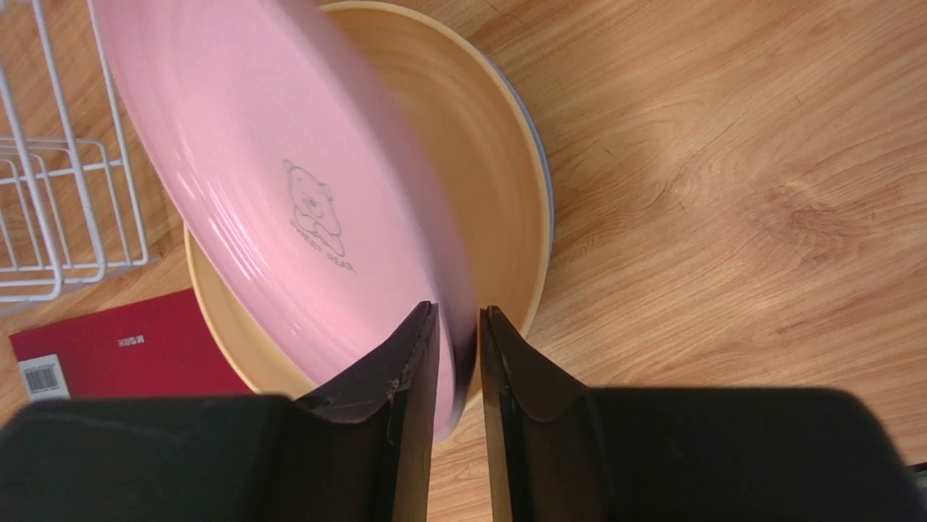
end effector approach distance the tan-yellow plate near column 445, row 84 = 12.1cm
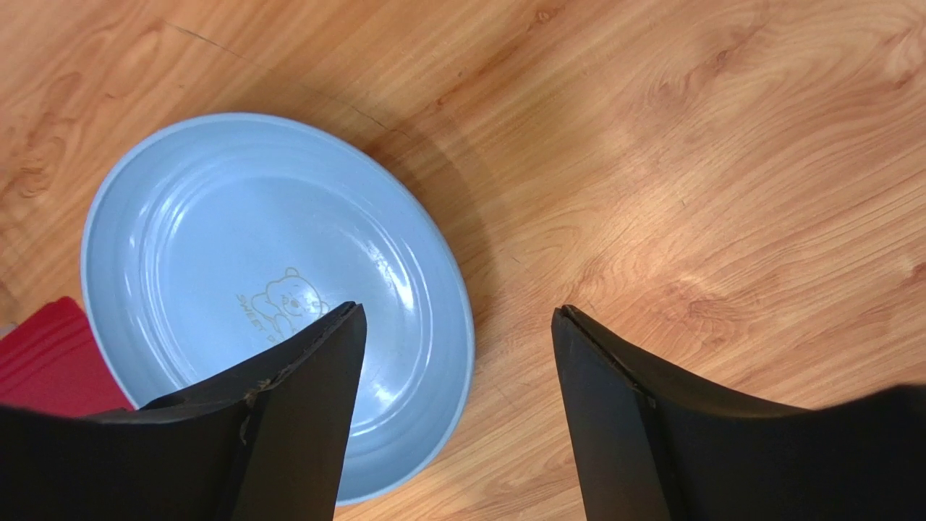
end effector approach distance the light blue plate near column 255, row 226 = 7.4cm
